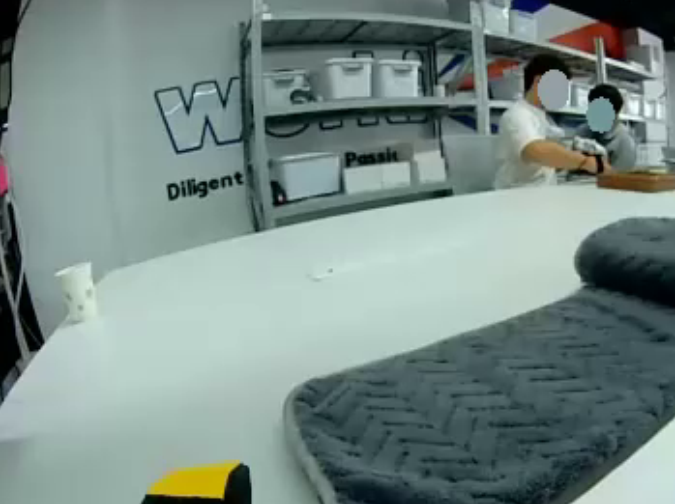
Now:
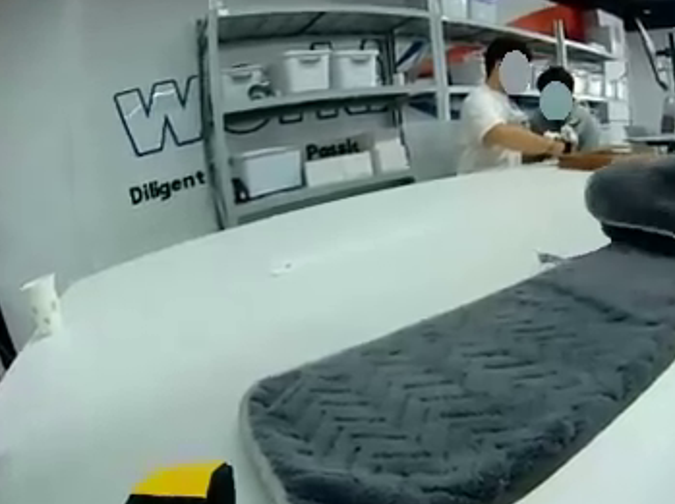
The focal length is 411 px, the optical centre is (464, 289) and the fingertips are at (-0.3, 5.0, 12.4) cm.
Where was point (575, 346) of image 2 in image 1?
[618, 364]
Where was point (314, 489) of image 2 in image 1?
[364, 490]
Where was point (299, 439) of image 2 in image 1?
[346, 441]
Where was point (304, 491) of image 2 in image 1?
[354, 492]
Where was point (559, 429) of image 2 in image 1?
[603, 443]
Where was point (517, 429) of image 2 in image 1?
[563, 441]
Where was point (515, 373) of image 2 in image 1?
[560, 387]
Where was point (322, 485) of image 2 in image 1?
[372, 487]
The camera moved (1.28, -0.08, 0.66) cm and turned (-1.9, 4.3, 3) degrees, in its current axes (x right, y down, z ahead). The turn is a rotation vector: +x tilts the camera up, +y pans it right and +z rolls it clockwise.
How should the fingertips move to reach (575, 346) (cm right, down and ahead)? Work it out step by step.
Match in image 1: (618, 364)
Lens distortion: too large to triangulate
Depth ≈ 26.6 cm
Right of the camera ≈ 7.4 cm
Down from the camera ≈ 3.8 cm
From the fingertips = (right, down, depth) - fingertips = (7.4, 3.8, 26.6) - (-0.3, 5.0, 12.4) = (7.7, -1.2, 14.2) cm
Between the fingers? no
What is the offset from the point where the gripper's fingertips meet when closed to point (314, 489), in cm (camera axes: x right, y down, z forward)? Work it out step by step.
Match in image 1: (364, 490)
Lens distortion: too large to triangulate
Depth ≈ 14.9 cm
Right of the camera ≈ -6.3 cm
Down from the camera ≈ 8.4 cm
From the fingertips = (right, down, depth) - fingertips = (-6.3, 8.4, 14.9) - (-0.3, 5.0, 12.4) = (-6.0, 3.4, 2.5) cm
Between the fingers? no
